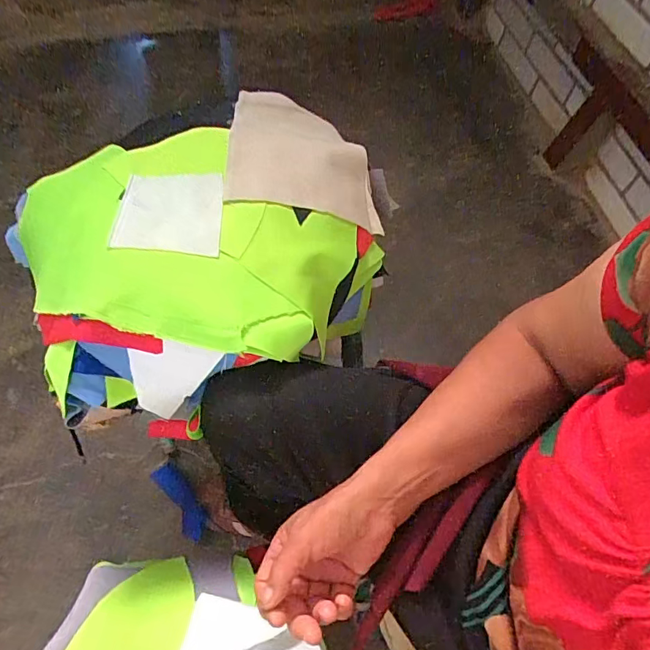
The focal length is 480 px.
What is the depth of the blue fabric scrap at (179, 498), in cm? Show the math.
Edges: (162, 464), (203, 537)
True size ≈ 14.6 cm
Size in the image = √((203 − 162)² + (537 − 464)²) = 84 px
Distance from the camera = focal length × true size / size in the image = 480 × 14.6 / 84 = 83.4 cm
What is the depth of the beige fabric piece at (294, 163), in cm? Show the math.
Edges: (223, 186), (381, 222)
True size ≈ 20.3 cm
Size in the image = √((381 − 223)² + (222 − 186)²) = 162 px
Distance from the camera = focal length × true size / size in the image = 480 × 20.3 / 162 = 60.1 cm
